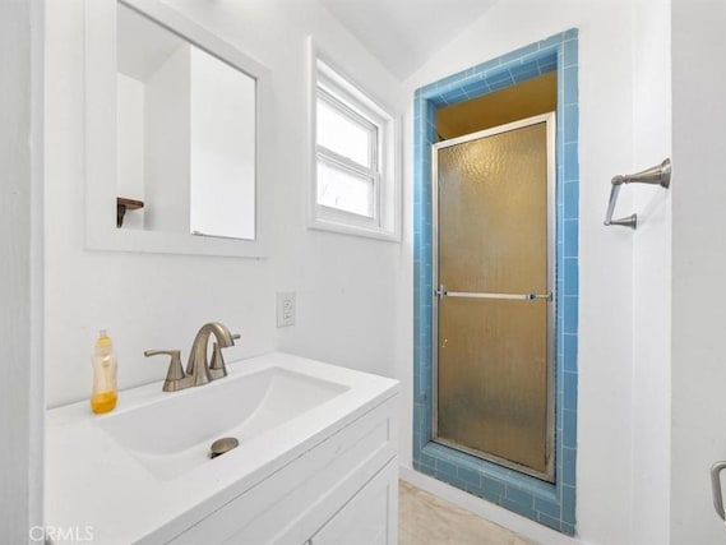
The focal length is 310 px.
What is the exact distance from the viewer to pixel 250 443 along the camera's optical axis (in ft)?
1.77

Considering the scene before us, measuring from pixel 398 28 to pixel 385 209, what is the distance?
33.9 inches

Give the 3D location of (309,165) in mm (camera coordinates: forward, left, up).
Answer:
(1237, 210, 427)

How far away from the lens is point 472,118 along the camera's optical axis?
8.43 ft

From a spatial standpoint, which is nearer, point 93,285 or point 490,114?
point 93,285

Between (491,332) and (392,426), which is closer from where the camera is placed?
(392,426)

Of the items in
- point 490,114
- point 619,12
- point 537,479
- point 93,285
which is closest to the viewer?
point 93,285

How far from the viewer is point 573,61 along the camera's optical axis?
1.27m

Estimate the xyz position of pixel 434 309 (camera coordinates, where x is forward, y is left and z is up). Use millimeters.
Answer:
(1726, -404, -207)

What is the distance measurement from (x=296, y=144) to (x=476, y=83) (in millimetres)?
1021

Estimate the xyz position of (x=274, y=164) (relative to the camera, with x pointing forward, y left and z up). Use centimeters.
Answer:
(112, 32, 39)

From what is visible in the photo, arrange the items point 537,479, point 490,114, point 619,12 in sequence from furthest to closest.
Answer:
point 490,114
point 537,479
point 619,12

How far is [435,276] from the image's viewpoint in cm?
173

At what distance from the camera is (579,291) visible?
1.26 metres

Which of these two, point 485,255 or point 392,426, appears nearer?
point 392,426

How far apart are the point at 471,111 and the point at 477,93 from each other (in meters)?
0.92

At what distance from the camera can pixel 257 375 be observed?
91cm

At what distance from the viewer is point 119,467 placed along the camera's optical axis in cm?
47

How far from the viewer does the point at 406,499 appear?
1.58 metres

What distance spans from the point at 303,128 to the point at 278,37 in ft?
1.01

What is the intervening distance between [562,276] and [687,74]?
82 centimetres

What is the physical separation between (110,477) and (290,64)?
1.31 meters

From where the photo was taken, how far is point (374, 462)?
2.41 feet
